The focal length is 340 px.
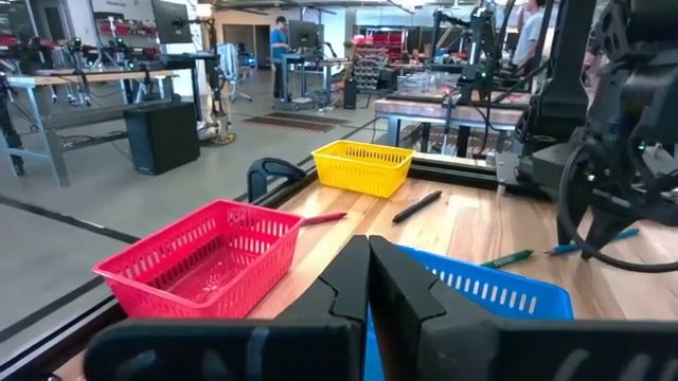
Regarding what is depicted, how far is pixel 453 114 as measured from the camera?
1.55 m

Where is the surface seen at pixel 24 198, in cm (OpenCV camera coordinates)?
(-228.9, 3.6, 245.6)

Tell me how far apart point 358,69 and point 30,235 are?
13.424ft

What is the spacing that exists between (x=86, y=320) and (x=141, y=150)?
3.11 m

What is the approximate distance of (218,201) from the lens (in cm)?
38.1

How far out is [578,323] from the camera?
3.6 centimetres

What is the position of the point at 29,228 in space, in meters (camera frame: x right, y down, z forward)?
(-1.910, 0.212, 2.077)

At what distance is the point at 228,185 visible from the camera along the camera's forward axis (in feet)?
9.14

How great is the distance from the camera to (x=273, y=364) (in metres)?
0.04

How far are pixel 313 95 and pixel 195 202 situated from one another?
3.28m

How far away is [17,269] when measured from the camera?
170.2 centimetres

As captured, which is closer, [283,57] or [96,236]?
[96,236]

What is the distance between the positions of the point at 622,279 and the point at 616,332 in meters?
0.43

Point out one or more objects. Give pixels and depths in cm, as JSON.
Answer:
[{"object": "blue bin", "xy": [498, 288], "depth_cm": 27.4}]

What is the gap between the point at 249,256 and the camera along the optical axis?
37.6cm

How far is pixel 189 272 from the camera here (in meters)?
0.34

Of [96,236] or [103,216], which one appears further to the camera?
[103,216]

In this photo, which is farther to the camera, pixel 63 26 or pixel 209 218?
pixel 63 26
